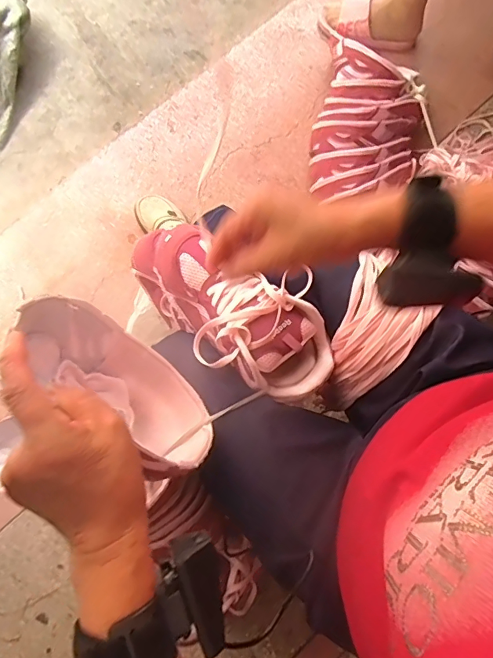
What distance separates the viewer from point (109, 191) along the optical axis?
106.2cm

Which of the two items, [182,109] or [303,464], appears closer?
[303,464]

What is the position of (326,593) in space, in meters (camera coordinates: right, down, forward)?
(0.079, 0.263, 0.455)

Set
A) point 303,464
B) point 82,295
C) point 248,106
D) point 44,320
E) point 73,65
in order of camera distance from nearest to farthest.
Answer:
point 44,320 → point 303,464 → point 82,295 → point 248,106 → point 73,65

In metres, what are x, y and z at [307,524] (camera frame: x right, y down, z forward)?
(0.059, 0.188, 0.438)

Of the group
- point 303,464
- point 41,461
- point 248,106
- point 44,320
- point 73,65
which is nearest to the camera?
point 41,461

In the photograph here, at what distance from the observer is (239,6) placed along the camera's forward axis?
4.137 ft

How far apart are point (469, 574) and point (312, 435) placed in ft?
0.973

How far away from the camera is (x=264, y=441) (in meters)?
0.470

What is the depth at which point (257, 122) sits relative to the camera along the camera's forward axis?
108.1cm

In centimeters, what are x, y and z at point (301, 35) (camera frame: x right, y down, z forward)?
(14.3, -75.5, 117.7)

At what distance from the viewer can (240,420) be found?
477mm

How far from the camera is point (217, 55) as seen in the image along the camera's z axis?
120.1cm

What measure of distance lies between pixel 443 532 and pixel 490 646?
0.059 m

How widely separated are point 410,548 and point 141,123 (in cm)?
111.0

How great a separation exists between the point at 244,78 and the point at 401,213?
0.991m

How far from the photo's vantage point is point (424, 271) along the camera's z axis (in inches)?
12.61

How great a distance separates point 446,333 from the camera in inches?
19.57

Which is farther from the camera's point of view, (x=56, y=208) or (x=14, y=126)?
(x=14, y=126)

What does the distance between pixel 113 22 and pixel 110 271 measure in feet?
2.578

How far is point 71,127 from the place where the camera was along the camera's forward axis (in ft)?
3.789

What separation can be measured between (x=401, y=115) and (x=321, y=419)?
2.360 feet

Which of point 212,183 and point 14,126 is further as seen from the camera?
point 14,126
